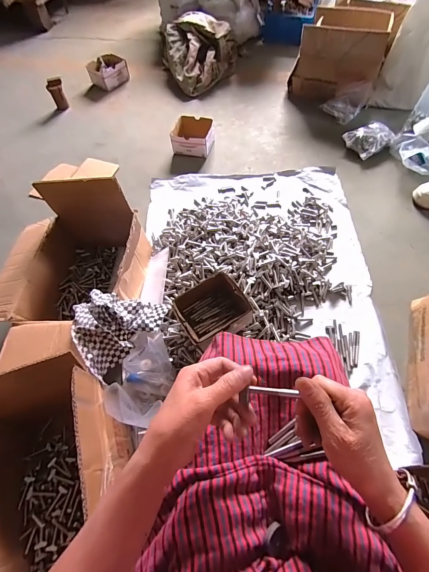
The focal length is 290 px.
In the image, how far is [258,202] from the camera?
1.054 m

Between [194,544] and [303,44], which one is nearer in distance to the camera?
[194,544]

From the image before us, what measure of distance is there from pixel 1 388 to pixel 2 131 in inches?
52.29

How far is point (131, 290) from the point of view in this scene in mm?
787

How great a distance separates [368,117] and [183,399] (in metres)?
1.534

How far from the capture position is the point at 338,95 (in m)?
1.300

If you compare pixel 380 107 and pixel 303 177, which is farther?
pixel 380 107

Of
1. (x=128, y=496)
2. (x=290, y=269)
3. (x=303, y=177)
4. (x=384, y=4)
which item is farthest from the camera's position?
(x=384, y=4)

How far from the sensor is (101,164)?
1.198 m

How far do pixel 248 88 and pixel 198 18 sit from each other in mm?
432

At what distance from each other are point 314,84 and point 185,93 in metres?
0.620

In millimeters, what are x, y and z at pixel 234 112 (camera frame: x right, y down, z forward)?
(96, -800, 1322)

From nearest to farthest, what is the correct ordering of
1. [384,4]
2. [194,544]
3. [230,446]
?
[194,544], [230,446], [384,4]

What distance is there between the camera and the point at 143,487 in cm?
25.0

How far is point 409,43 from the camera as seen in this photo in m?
1.151

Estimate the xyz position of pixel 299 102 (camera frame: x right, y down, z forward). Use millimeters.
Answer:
(418, -901, 1402)

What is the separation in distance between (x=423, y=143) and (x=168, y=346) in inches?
46.31

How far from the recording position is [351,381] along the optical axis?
2.389 feet

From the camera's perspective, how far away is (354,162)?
3.741ft

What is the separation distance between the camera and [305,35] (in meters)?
1.211

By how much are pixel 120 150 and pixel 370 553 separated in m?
1.389

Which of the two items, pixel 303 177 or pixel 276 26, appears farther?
pixel 276 26

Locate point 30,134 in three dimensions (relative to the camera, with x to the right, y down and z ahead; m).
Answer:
(-0.835, -0.688, 1.319)
